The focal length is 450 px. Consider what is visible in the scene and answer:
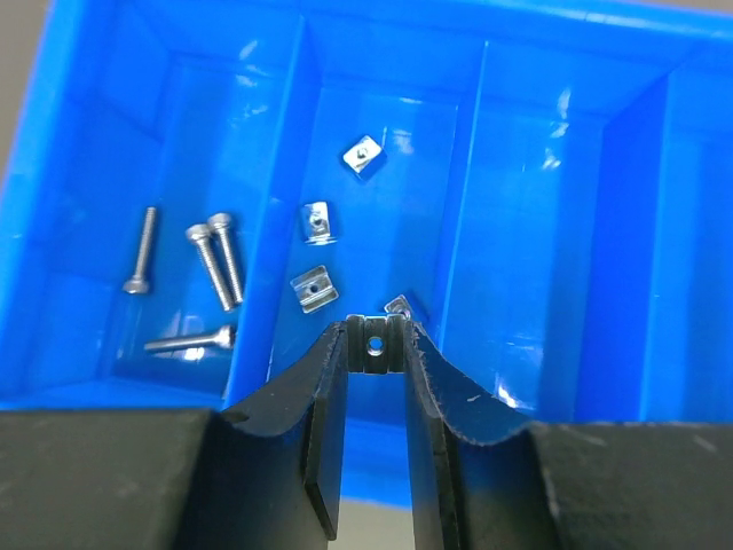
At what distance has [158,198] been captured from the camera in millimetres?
243

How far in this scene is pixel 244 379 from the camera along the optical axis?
0.634ft

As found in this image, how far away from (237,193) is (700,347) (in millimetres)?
260

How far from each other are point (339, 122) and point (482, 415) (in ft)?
0.680

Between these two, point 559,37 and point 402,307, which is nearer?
point 559,37

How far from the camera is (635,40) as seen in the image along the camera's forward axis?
6.94 inches

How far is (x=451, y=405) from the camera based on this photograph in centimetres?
8.0

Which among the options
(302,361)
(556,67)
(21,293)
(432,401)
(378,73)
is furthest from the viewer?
(378,73)

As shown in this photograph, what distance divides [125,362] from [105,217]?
76 mm

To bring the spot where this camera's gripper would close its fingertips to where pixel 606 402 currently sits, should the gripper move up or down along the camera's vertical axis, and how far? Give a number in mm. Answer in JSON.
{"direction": "down", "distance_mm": 39}

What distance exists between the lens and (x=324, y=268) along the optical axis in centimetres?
23.3

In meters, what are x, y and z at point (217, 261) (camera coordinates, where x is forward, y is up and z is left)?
(0.238, 0.007, 0.083)

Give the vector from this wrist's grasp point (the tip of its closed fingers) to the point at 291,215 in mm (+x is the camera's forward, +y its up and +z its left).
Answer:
(81, 50, 43)

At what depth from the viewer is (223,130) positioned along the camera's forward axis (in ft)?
0.813

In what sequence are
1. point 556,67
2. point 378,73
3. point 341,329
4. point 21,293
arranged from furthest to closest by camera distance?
point 378,73 → point 556,67 → point 21,293 → point 341,329

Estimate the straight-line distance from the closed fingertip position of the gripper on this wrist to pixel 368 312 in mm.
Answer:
86

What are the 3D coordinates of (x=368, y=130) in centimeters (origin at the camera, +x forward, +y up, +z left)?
(24.6, 8.0, 0.2)

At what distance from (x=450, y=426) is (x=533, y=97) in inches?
8.19

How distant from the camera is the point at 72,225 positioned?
18.8cm

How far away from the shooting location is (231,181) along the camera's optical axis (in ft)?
0.803

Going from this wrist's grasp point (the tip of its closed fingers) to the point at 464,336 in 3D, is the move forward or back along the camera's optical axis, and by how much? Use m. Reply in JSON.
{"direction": "forward", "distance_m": 0.085}

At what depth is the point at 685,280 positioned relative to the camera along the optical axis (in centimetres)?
23.7

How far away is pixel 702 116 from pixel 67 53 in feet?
0.939

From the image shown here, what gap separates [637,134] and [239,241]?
0.204 metres

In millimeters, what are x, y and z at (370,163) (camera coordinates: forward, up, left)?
(239, 60, 1)

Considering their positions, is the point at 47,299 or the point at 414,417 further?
the point at 47,299

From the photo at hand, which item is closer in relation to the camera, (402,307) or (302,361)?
(302,361)
